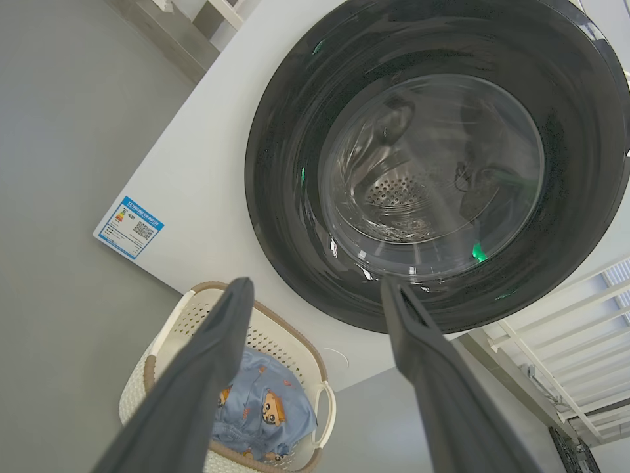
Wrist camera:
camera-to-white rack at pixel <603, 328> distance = 68.2 inches
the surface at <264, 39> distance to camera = 13.5 inches
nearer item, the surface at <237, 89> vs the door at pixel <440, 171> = the surface at <237, 89>
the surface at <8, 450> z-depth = 13.4 inches
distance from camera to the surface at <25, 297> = 16.9 inches
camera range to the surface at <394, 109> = 15.7 inches
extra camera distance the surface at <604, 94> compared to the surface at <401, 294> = 8.7 inches
